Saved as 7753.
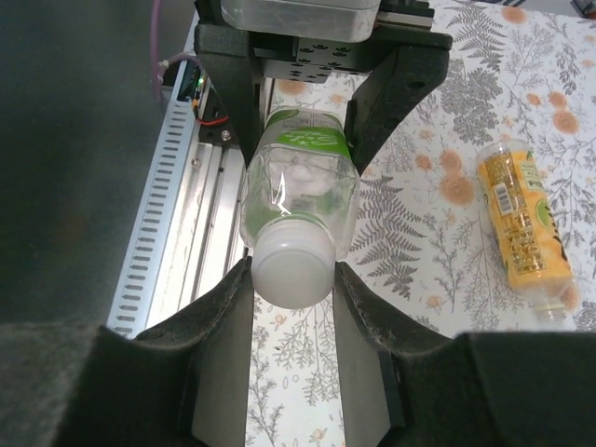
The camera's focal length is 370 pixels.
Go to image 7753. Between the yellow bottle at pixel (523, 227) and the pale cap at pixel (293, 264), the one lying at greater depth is the yellow bottle.
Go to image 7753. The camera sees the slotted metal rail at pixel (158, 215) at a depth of 42.7 cm.
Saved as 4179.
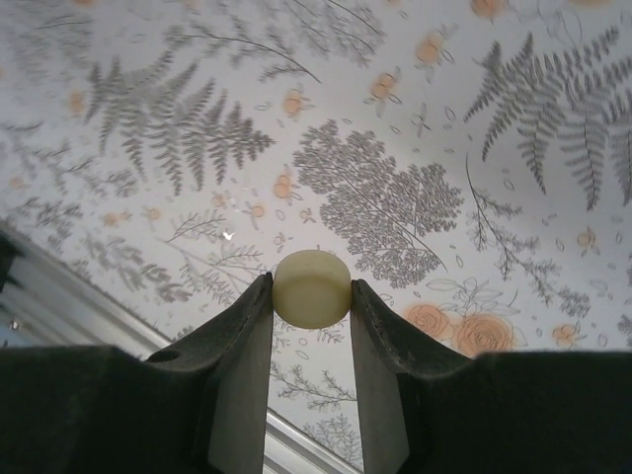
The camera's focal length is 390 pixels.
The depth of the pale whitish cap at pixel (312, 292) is 13.7 cm.
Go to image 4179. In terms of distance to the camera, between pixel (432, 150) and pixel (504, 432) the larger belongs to pixel (432, 150).
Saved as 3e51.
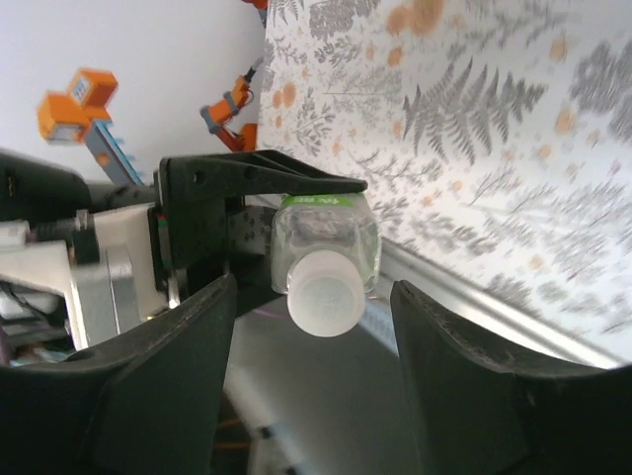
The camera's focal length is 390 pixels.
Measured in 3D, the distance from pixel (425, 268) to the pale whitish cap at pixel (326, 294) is 31.1 cm.
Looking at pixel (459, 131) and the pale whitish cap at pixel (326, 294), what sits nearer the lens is the pale whitish cap at pixel (326, 294).
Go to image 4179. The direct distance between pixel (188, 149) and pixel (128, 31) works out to 9.7 cm.
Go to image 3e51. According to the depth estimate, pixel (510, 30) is 33.9 cm from the camera.
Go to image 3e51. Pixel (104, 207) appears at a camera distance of 24.3 cm.
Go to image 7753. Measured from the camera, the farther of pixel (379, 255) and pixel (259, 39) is pixel (379, 255).
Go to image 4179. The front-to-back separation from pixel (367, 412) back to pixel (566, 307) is 15.3 cm.
